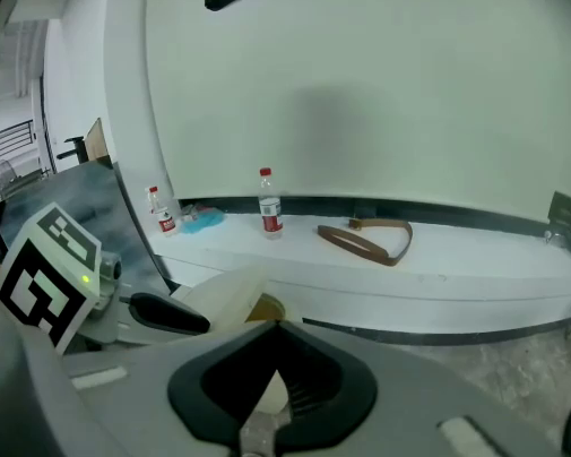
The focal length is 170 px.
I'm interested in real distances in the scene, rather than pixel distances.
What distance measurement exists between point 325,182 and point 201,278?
24.83 inches

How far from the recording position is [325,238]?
21.18 inches

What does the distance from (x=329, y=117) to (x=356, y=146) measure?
11.6 cm

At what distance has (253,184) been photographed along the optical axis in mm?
627

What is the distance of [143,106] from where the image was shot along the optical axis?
55.8cm

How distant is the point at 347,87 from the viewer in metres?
0.392

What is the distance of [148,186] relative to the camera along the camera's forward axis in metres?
0.667

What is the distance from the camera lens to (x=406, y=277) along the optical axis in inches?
14.87

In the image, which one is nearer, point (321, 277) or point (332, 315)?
point (321, 277)

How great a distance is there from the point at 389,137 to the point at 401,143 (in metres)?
0.040

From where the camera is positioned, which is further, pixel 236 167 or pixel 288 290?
pixel 236 167

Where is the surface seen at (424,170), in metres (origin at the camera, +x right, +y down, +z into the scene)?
(0.413, -0.177, 0.420)

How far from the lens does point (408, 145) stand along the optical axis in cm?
40.8

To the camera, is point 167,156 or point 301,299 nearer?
point 301,299

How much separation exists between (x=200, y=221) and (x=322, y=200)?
1.778 feet

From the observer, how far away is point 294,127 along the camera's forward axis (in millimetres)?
491

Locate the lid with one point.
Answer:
(210, 294)

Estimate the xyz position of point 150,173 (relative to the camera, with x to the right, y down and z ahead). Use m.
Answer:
(-0.637, -0.271, 0.668)
